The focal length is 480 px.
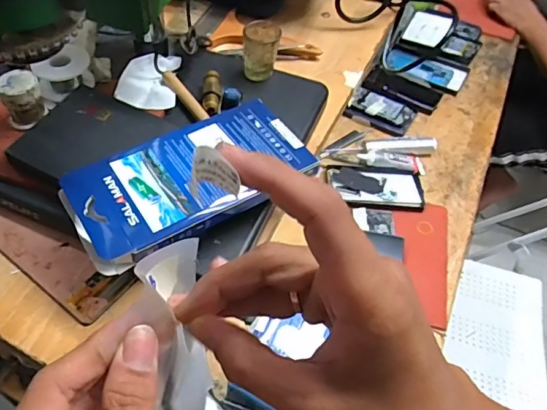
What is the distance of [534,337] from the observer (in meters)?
1.13

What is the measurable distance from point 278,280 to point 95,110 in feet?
0.89

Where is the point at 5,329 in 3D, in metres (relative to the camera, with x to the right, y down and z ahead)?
(-0.192, 0.089, 0.322)

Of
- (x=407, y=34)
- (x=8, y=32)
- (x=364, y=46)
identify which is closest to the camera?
(x=8, y=32)

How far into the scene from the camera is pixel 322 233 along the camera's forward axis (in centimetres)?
18.1

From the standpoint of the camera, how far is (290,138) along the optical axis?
1.282 ft

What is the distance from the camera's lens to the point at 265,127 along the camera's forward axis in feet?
1.29

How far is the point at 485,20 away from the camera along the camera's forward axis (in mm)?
1276

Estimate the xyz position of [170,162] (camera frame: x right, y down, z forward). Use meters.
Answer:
(-0.079, -0.033, 0.358)

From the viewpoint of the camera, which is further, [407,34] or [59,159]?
[407,34]

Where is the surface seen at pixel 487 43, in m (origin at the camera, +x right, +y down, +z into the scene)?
(0.509, -0.392, 1.234)

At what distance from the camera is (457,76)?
3.753 feet

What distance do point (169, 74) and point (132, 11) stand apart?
84 mm

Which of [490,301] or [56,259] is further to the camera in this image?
[490,301]

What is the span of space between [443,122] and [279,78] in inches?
26.90

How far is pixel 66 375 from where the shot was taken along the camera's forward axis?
0.595ft

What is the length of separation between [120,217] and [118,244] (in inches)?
0.85

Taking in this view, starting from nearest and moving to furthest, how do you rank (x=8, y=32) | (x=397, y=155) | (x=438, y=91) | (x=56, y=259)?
(x=8, y=32), (x=56, y=259), (x=397, y=155), (x=438, y=91)

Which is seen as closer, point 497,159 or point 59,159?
point 59,159

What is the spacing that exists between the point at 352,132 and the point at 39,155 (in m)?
0.76

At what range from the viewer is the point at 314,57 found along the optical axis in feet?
1.80

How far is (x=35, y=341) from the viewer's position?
321 mm

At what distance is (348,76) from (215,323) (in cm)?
39.0
